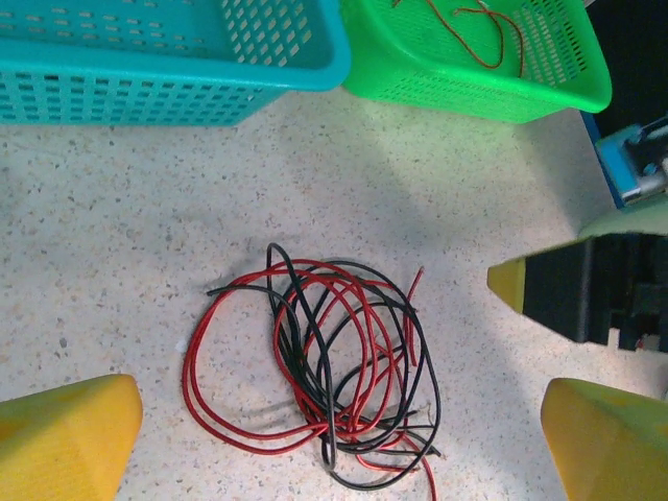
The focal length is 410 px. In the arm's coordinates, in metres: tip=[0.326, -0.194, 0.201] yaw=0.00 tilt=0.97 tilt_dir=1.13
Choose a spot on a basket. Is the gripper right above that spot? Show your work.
Basket: pixel (85, 62)
Spot straight below the gripper: (177, 402)
Gap right in the picture ≈ -0.077 m
Gap up in the picture ≈ 0.133 m
Picture right, in the arm's axes = (cos(yaw), sin(yaw)) = (cos(0.00), sin(0.00)) = (1.000, 0.000)
Picture up, in the arm's axes = (-sin(yaw), cos(yaw)) = (0.000, 1.000)
Move = gap right * picture right + gap up * picture up = -0.077 * (1.000, 0.000) + 0.133 * (0.000, 1.000) = (-0.077, 0.133) m
Goal = tip + move = (0.326, -0.194) + (-0.077, 0.133) = (0.249, -0.061) m
Distance to move = sqrt((-0.077)^2 + 0.133^2) = 0.154 m
Lined up (within 0.02 m)? 0.154 >= 0.02, so no
